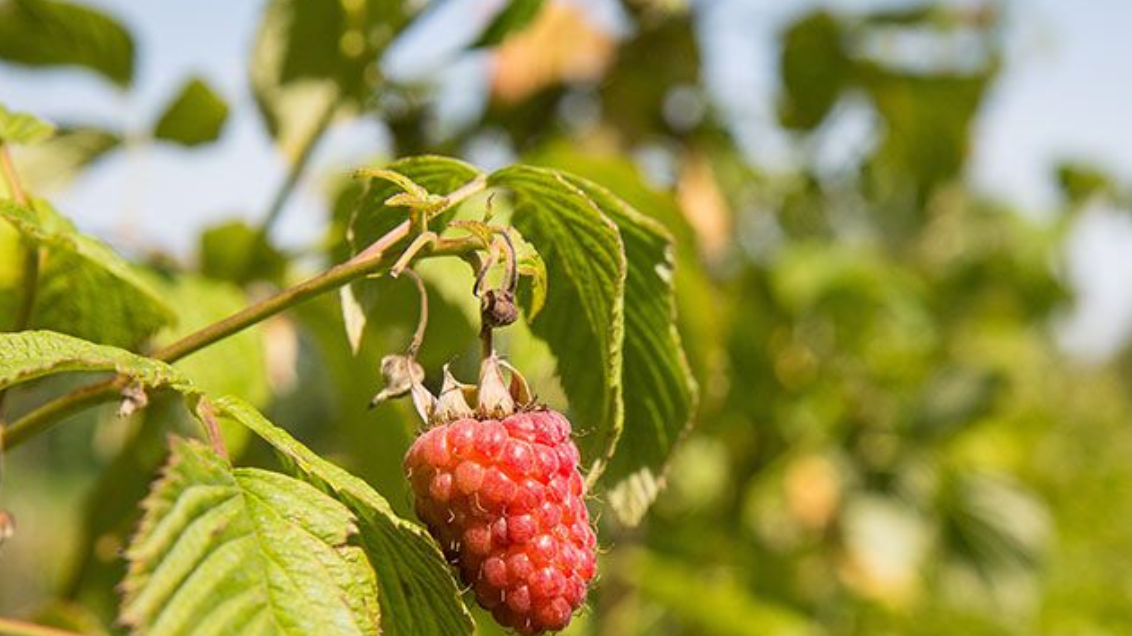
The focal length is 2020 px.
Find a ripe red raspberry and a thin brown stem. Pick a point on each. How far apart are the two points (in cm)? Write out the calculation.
Ripe red raspberry: at (509, 514), depth: about 19.8 cm
Thin brown stem: at (11, 629), depth: about 22.8 cm
Gap in the image plane: about 6.1 cm
Depth gap = 22.8 - 19.8 = 3.0 cm
Total distance = sqrt(gap in the image plane^2 + depth gap^2) = sqrt(6.1^2 + 3.0^2) = 6.8 cm
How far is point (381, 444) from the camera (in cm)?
30.2
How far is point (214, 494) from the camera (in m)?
0.178
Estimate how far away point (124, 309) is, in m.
0.231
